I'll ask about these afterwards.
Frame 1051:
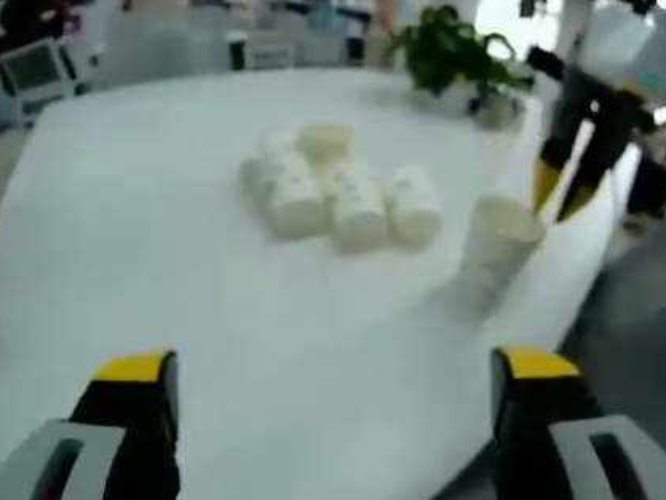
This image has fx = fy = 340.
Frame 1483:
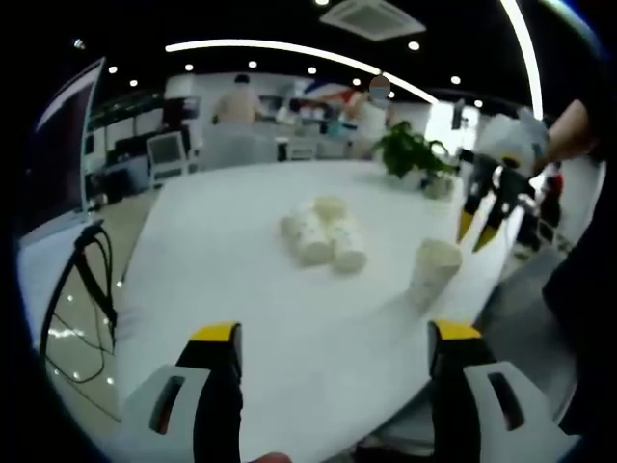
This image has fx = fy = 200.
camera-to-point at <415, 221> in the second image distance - 59 cm.
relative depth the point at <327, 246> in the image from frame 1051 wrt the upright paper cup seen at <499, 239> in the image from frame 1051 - 11 cm.
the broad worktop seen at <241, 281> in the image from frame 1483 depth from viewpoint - 31 cm.
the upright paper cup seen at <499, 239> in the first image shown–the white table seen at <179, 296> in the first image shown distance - 27 cm.
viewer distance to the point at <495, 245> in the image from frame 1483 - 51 cm.
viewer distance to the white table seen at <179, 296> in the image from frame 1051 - 28 cm.
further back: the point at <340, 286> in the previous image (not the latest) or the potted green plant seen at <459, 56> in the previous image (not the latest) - The potted green plant seen at <459, 56> in the previous image (not the latest).
